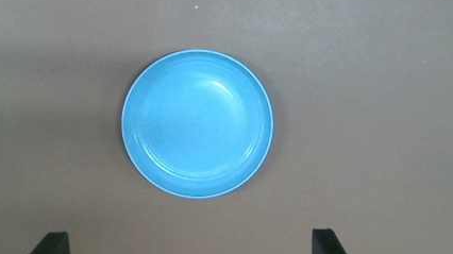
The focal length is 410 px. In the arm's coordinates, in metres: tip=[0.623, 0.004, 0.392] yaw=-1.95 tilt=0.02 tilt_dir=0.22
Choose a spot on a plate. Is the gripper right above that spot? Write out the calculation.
Plate: at (198, 112)
Going straight down, the gripper lands at: (211, 103)
Error right in the picture ≈ -0.017 m
Error up in the picture ≈ -0.011 m
Picture right, in the arm's axes = (cos(yaw), sin(yaw)) = (cos(-1.95), sin(-1.95)) = (-0.370, -0.929)
Picture up, in the arm's axes = (-sin(yaw), cos(yaw)) = (0.929, -0.370)
Move = error right × picture right + error up × picture up = -0.017 × (-0.370, -0.929) + (-0.011) × (0.929, -0.370) = (-0.004, 0.020) m
New position = tip + move = (0.623, 0.004) + (-0.004, 0.020) = (0.619, 0.024) m
Length of the move = √((-0.004)² + 0.020²) = 0.02040 m
Lined up (within 0.02 m)? 0.02040 ≥ 0.02, so no
